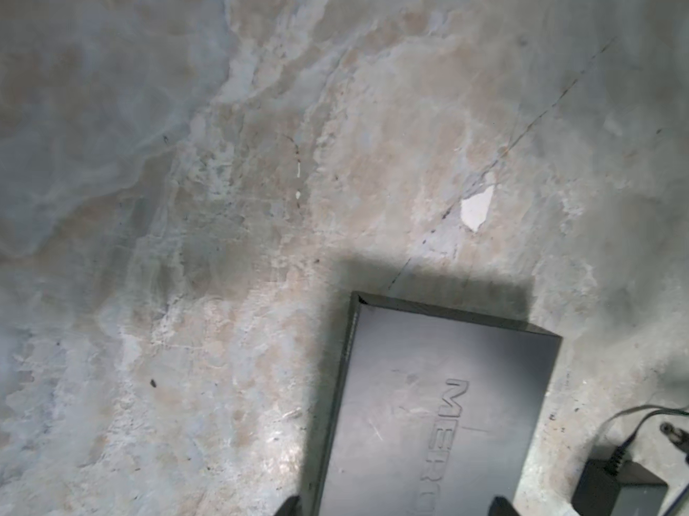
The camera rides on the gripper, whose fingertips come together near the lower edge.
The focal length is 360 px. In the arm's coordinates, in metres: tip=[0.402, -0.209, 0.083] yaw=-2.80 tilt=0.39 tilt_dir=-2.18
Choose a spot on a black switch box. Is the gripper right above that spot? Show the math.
Black switch box: pixel (619, 502)
Where the gripper would land: (351, 418)
Offset right in the image: about 0.166 m
Offset up in the image: about -0.089 m
Image right, in the arm's axes = (cos(yaw), sin(yaw)) = (cos(-2.80), sin(-2.80)) = (-0.942, -0.335)
Image up, in the arm's axes = (-sin(yaw), cos(yaw)) = (0.335, -0.942)
Move = offset right * image right + offset up * image up = 0.166 * (-0.942, -0.335) + (-0.089) * (0.335, -0.942) = (-0.186, 0.028) m
Target = tip + move = (0.402, -0.209) + (-0.186, 0.028) = (0.216, -0.181) m
Distance to move = sqrt((-0.186)^2 + 0.028^2) = 0.188 m
Lined up (within 0.02 m)? 0.188 >= 0.02, so no
